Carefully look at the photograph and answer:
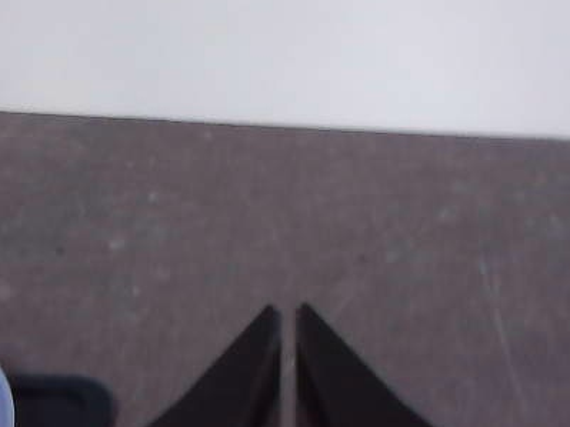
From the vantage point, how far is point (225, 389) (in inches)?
3.57

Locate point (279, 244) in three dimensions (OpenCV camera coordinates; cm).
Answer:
(-0.5, 2.5, 51.1)

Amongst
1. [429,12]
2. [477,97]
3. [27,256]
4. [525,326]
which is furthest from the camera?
[477,97]

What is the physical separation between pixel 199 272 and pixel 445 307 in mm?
175

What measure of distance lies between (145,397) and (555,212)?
0.415 metres

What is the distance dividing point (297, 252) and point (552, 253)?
0.210m

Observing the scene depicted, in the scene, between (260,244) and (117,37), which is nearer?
(260,244)

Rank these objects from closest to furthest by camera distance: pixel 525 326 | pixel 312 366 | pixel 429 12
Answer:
pixel 312 366 < pixel 525 326 < pixel 429 12

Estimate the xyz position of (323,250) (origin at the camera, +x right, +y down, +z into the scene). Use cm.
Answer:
(3.0, 2.9, 50.9)

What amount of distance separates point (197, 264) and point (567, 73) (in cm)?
49.3

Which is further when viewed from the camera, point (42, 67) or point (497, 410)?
point (42, 67)

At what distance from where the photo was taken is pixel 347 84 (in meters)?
0.723

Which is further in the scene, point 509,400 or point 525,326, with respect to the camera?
point 525,326

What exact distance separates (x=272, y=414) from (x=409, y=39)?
25.71 inches

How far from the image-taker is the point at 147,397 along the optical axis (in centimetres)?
36.2

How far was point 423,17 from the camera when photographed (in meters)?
0.687

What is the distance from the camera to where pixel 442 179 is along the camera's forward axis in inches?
25.47

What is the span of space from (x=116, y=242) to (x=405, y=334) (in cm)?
22.6

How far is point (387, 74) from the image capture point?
2.355 feet

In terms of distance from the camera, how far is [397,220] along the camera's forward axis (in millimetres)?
562

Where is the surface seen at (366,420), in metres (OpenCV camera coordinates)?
(0.010, 0.026, 0.083)

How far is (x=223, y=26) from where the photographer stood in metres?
0.687

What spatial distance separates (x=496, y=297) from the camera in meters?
0.471
